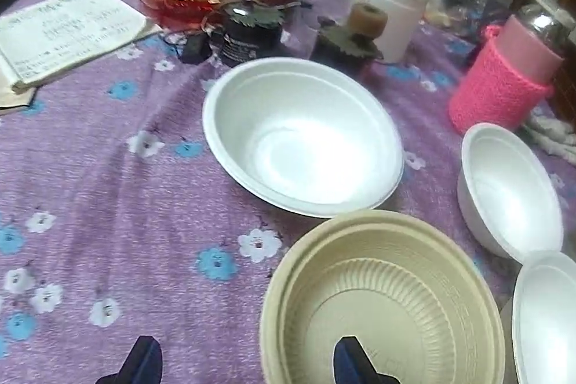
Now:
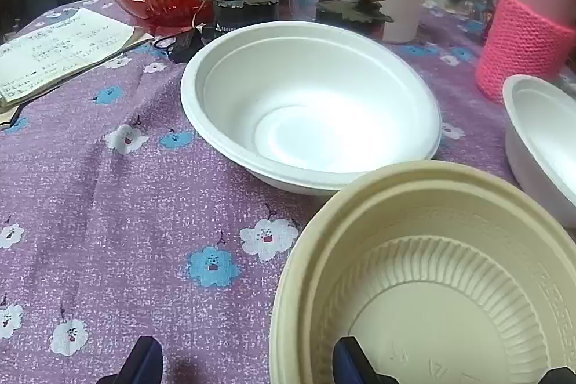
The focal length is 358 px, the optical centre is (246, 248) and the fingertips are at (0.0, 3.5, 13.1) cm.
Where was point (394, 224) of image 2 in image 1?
[354, 248]
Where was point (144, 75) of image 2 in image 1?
[155, 72]
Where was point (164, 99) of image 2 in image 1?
[176, 106]
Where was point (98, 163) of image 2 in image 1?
[121, 165]
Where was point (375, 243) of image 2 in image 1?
[338, 259]
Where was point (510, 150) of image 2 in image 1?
[460, 187]
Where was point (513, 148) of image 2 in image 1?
[462, 187]
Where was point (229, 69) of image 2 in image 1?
[240, 97]
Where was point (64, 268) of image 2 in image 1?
[97, 256]
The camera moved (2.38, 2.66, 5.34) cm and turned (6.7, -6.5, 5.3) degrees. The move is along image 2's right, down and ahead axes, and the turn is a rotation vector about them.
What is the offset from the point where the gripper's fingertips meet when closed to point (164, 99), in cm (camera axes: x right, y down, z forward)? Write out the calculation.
Same point in image 1: (176, 106)
Lens distortion: significant, but it mostly cancels in the depth
Without the rotation = (176, 106) rotated by (-6.7, 6.5, -5.3) degrees = (209, 159)
Shift in y = 159 - 99 = 60 px
Pixels from centre = 159 - 248 = -89 px
Depth = (focal length × move down - pixels from centre × move ahead) / shift = (358 × 2.66 - (-89) × 5.34) / 60 = (952.28 - (-475.26)) / 60 = 1427.54 / 60 = 23.8 cm
Right of the camera ≈ -5.9 cm
Down from the camera ≈ -10.8 cm
From the fingertips = (right, down, depth) - fingertips = (-5.9, -10.8, 23.8) - (0.0, 3.5, 13.1) = (-5.9, -14.3, 10.7) cm
If I closed now, would that point be between the fingertips? no
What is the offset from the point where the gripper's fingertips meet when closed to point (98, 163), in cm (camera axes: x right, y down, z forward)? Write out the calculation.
Same point in image 1: (121, 165)
Lens distortion: significant, but it mostly cancels in the depth
Without the rotation = (121, 165) rotated by (-6.7, 6.5, -5.3) degrees = (162, 219)
Shift in x = 162 - 98 = 64 px
Pixels from centre = 162 - 246 = -84 px
Depth = (focal length × move right - pixels from centre × move ahead) / shift = (358 × 2.38 - (-84) × 5.34) / 64 = (852.04 - (-448.56)) / 64 = 1300.6 / 64 = 20.3 cm
Right of the camera ≈ -9.2 cm
Down from the camera ≈ -5.2 cm
From the fingertips = (right, down, depth) - fingertips = (-9.2, -5.2, 20.3) - (0.0, 3.5, 13.1) = (-9.2, -8.7, 7.2) cm
If I closed now, would that point be between the fingertips? no
